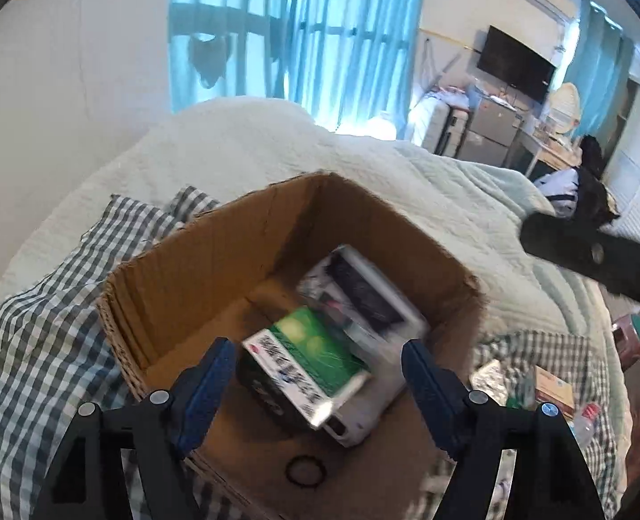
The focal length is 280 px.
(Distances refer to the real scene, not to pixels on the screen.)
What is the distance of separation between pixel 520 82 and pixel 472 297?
2.473 metres

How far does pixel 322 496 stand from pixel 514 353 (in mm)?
358

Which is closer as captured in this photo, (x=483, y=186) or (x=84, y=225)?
(x=84, y=225)

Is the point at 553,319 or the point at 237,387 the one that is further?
the point at 553,319

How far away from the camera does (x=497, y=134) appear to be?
160.9 cm

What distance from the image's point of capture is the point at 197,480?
0.530 feet

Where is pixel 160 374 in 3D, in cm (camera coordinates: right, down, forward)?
(-16.6, 11.8, 23.4)

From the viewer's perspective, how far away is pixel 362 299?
261mm

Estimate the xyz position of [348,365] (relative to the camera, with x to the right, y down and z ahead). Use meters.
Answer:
(0.024, 0.090, 0.223)

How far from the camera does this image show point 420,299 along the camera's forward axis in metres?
0.297

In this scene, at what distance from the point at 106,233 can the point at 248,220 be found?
0.215m

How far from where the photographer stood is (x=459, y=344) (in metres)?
0.219

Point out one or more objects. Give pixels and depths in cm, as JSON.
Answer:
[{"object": "dark panel", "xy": [368, 295], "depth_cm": 26.2}]

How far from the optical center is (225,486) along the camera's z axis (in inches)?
3.58

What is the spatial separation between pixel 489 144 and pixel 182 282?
7.326 feet

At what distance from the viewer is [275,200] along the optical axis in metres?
0.260

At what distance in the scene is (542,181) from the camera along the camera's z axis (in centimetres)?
149.1

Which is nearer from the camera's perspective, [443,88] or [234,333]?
[234,333]
